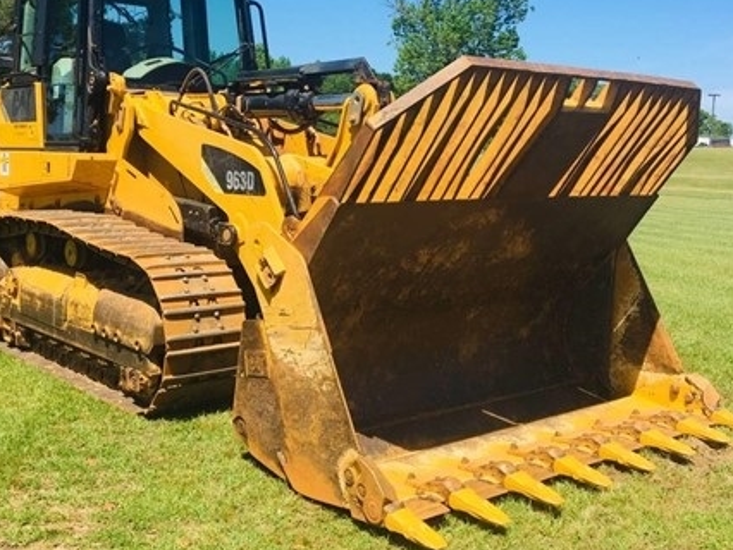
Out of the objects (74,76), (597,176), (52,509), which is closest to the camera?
(52,509)

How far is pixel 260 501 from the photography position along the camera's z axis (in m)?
4.47

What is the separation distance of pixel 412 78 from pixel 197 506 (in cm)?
3355

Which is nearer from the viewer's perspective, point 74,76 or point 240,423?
point 240,423

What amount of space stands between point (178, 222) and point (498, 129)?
230cm

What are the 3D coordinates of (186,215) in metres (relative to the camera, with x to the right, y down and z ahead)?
(-1.12, -0.37, 5.96)

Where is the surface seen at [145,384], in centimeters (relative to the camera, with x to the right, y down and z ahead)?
(-127, 62, 551)

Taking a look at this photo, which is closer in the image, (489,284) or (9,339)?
(489,284)

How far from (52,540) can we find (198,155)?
2.52 metres

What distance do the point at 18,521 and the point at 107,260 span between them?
2.53 metres

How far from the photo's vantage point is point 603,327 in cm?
629

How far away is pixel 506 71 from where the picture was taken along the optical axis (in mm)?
4595

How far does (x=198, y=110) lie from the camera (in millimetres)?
5899

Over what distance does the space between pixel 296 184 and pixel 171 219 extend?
1208mm

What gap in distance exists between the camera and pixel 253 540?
4061 millimetres

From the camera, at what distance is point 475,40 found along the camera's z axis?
3725cm

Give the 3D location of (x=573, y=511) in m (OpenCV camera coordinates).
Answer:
(0.95, 1.08, 4.52)

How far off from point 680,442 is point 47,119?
5017 millimetres

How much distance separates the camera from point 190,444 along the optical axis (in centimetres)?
515

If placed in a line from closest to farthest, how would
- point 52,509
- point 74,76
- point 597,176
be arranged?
point 52,509, point 597,176, point 74,76

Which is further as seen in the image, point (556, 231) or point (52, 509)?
point (556, 231)

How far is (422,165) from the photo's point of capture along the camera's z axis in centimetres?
470

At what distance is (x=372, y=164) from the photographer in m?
4.50
